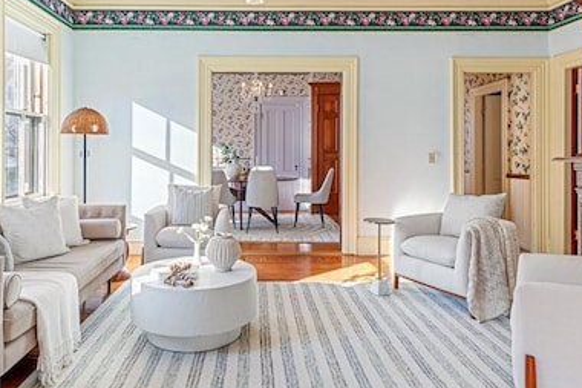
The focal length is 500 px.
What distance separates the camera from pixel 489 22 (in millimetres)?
5407

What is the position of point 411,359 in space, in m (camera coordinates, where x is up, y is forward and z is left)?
(-0.91, 2.97, -0.66)

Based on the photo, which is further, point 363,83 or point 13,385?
point 363,83

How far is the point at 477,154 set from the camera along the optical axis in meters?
6.97

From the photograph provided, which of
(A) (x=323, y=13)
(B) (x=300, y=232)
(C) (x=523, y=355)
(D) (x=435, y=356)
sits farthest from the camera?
(B) (x=300, y=232)

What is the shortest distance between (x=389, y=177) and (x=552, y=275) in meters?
2.91

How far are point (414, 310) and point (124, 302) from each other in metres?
2.15

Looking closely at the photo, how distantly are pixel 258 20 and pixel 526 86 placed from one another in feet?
10.5

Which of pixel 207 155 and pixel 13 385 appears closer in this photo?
pixel 13 385

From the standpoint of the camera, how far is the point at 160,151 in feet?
17.6

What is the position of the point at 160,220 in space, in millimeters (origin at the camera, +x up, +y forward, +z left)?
(-225, 4420, 1169)

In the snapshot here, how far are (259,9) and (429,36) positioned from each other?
1.87 meters

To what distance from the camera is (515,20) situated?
542cm

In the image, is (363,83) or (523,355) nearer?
(523,355)

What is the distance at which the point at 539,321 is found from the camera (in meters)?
2.18

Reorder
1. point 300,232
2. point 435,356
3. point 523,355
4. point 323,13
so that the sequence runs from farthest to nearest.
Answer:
point 300,232
point 323,13
point 435,356
point 523,355

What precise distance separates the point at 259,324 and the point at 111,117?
121 inches

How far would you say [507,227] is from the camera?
381 centimetres

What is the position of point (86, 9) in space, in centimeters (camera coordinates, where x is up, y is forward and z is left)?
(199, 511, 222)

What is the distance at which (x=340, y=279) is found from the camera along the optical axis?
4618 millimetres

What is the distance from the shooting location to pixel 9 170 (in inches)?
163

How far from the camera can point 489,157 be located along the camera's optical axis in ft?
22.8

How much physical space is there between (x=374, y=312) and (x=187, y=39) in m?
3.41
